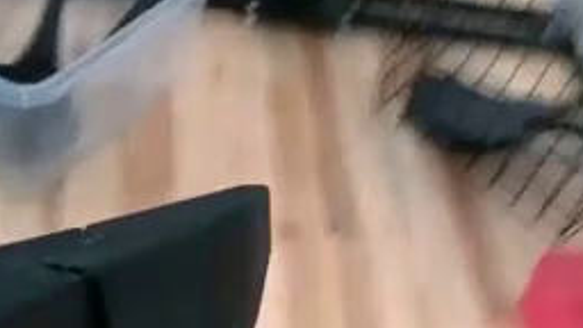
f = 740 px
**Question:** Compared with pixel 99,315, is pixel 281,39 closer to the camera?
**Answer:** No.

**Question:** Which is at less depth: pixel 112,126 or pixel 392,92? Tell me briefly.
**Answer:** That's pixel 112,126.

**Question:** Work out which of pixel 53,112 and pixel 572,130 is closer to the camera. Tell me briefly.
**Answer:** Pixel 53,112 is nearer the lens.

